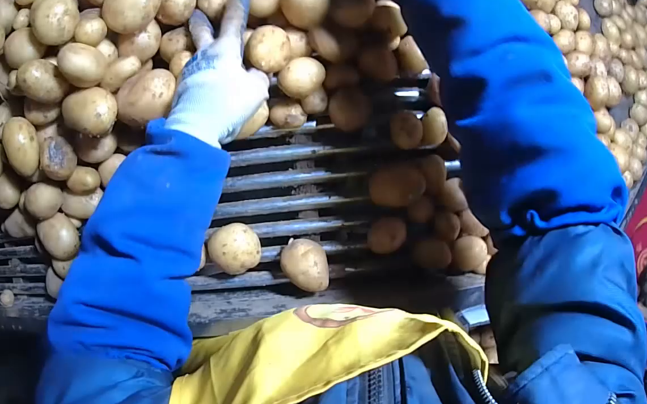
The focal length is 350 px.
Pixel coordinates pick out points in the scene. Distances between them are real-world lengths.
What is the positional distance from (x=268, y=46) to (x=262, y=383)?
28.9 centimetres

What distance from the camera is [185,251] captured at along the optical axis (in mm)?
266

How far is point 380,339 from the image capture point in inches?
7.27

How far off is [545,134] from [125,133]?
0.423m

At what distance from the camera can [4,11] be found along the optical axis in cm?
22.5

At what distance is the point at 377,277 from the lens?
45.5 cm

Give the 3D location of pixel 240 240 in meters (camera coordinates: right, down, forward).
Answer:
(-0.094, 0.044, 0.387)

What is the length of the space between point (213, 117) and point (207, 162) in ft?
0.135

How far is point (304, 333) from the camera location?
20.8cm

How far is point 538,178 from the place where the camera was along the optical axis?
0.611 ft

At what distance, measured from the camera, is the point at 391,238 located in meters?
0.405

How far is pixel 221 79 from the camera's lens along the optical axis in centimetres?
27.8

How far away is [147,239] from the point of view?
23.6 centimetres

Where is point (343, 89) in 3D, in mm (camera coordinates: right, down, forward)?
(26, -129, 388)

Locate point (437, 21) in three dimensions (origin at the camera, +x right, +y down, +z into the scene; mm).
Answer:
(88, -131, 223)

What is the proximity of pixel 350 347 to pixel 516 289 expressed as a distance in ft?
0.349
